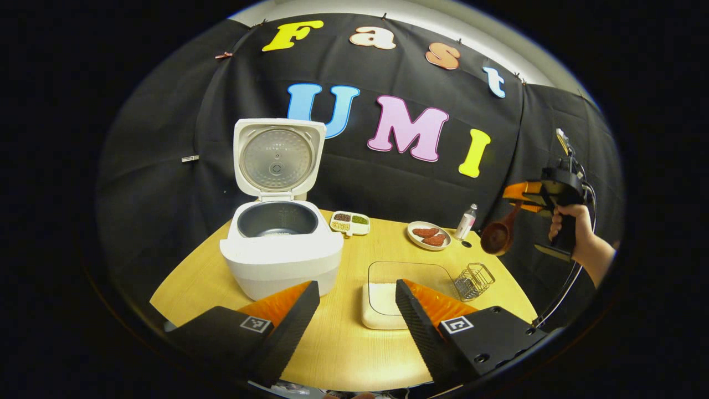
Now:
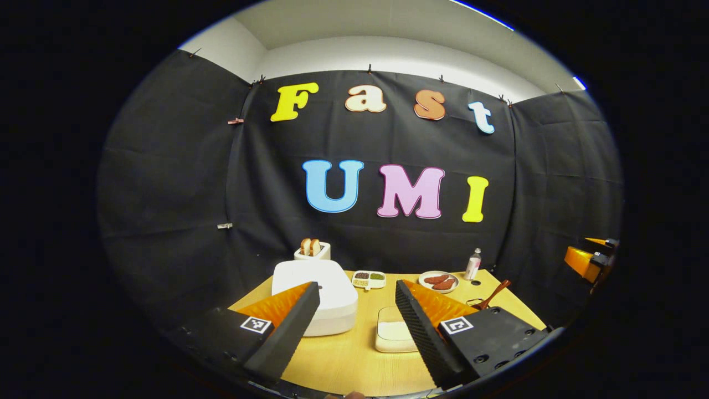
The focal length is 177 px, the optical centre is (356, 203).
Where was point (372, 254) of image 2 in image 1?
[355, 192]
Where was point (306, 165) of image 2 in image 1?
[292, 88]
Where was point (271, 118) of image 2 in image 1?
[263, 49]
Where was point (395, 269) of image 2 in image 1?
[381, 212]
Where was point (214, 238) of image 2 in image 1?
[177, 173]
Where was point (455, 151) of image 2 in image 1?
[462, 101]
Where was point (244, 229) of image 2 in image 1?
[212, 160]
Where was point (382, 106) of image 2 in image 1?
[391, 45]
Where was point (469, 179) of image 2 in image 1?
[473, 131]
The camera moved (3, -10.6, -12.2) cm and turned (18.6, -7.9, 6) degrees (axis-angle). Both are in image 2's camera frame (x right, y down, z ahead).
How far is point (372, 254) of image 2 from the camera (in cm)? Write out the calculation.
Same point in image 1: (355, 192)
Lens distortion: too large to triangulate
Estimated depth ≈ 94.7 cm
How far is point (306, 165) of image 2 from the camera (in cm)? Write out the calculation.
Same point in image 1: (292, 88)
Lens distortion: too large to triangulate
Estimated depth ≈ 94.4 cm
